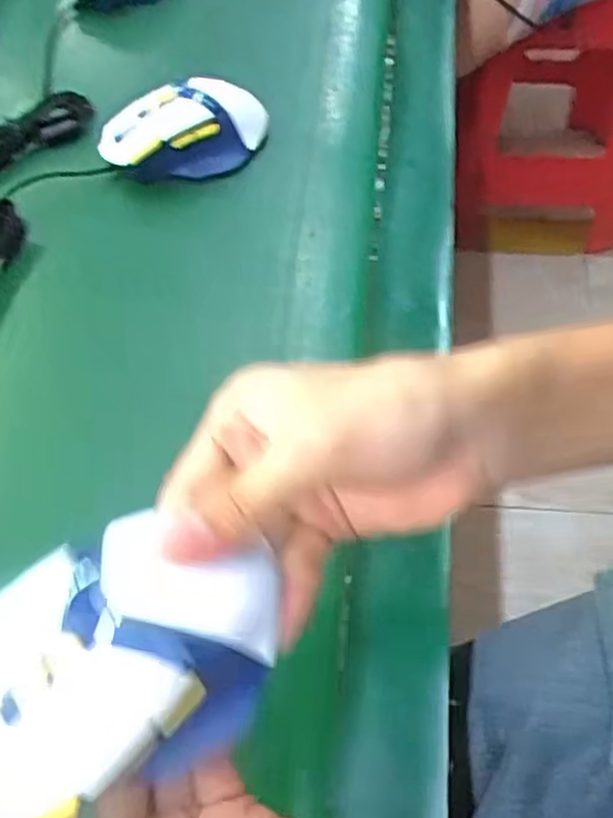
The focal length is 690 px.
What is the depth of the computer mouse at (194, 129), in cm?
49.8
